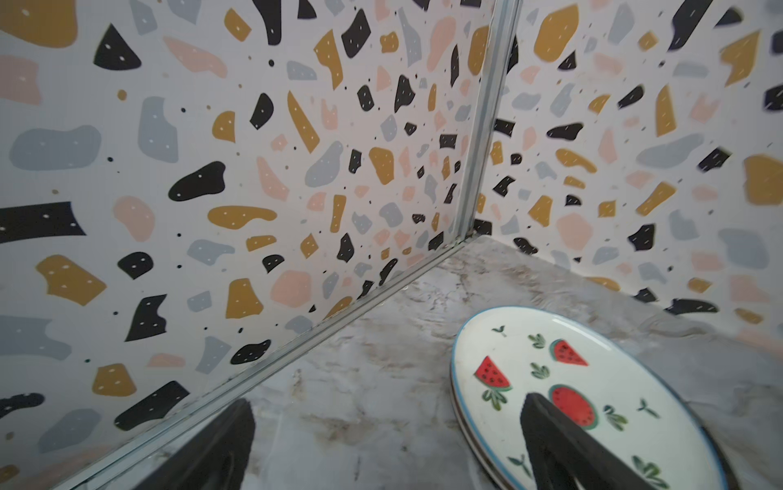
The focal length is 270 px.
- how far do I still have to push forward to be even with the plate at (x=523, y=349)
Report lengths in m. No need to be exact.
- 0.15 m.
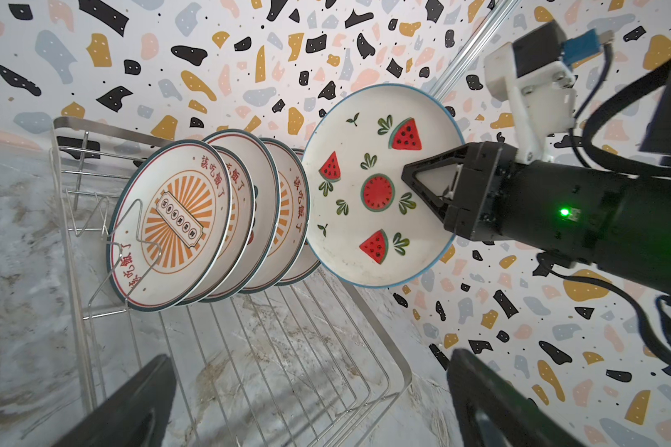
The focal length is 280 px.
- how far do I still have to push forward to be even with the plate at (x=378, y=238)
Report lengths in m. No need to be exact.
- 0.20 m.
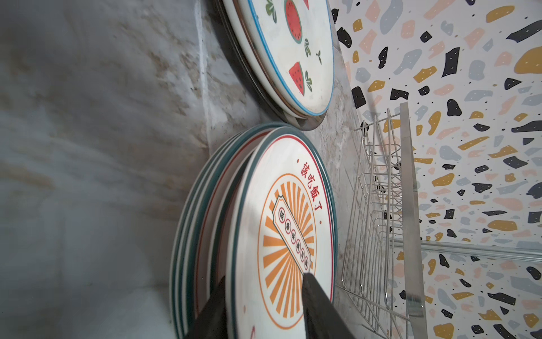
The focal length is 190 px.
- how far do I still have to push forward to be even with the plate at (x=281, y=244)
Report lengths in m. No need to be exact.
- 0.04 m.
